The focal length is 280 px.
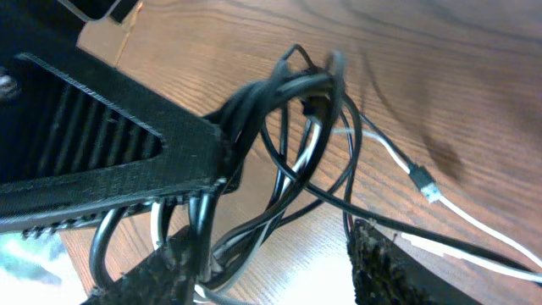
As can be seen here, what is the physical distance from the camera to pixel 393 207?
0.923ft

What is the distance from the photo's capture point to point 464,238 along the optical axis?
243 mm

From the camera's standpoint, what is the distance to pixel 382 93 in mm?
313

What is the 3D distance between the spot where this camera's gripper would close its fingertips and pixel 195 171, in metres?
0.04

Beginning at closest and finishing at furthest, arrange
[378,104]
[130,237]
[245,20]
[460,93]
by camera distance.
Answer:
[460,93], [378,104], [245,20], [130,237]

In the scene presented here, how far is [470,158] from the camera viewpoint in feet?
0.83

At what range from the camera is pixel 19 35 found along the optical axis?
0.08m

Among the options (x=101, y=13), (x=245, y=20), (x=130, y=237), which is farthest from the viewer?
(x=130, y=237)

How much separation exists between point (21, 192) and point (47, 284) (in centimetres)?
108.7

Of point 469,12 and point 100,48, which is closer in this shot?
point 469,12

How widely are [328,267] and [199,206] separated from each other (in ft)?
0.88

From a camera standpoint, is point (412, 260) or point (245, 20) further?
point (245, 20)

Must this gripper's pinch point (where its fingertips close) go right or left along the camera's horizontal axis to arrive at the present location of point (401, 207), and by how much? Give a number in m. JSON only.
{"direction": "right", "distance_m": 0.135}

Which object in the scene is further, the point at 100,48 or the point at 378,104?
the point at 100,48

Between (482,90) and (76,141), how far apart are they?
1.050ft

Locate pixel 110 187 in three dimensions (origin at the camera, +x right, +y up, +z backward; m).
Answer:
(-0.041, -0.009, -0.071)

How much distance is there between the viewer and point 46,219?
72mm

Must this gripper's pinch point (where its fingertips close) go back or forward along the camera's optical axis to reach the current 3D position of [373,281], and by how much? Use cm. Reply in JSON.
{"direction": "back", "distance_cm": 1.7}

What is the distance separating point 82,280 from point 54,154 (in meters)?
0.71

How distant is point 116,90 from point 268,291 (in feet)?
1.09

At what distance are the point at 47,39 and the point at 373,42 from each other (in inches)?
13.07

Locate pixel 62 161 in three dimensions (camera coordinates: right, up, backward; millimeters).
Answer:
(-57, -3, -75)

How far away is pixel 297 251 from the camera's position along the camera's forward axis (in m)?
0.33

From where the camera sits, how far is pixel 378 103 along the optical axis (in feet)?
1.03

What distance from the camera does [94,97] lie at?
0.08 meters

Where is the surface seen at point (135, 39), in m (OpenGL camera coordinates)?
(-0.346, 0.292, -0.712)

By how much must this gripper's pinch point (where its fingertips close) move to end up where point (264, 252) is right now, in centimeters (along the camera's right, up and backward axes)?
(-0.5, -9.7, -26.2)
